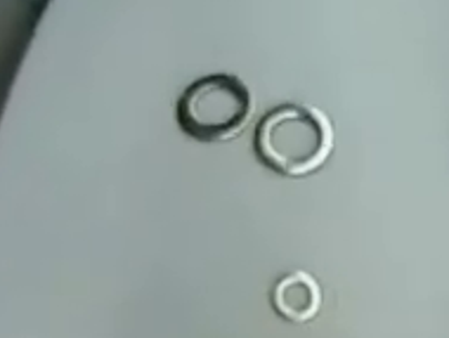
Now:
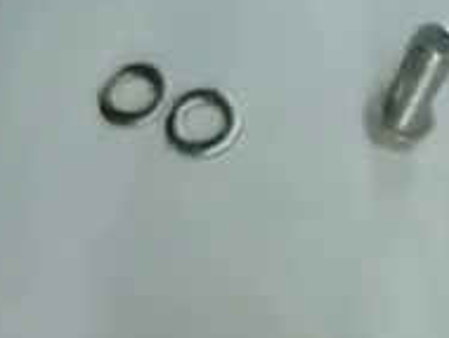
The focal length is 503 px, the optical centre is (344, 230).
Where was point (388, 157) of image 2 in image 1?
out of view
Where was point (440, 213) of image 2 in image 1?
out of view
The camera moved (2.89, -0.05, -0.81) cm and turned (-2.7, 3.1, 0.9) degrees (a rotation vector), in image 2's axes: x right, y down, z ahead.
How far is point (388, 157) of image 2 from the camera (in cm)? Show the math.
In image 1: out of view, so can't triangulate
Depth ≈ 22.9 cm
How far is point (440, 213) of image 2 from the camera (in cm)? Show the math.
In image 1: out of view, so can't triangulate
Depth ≈ 22.3 cm
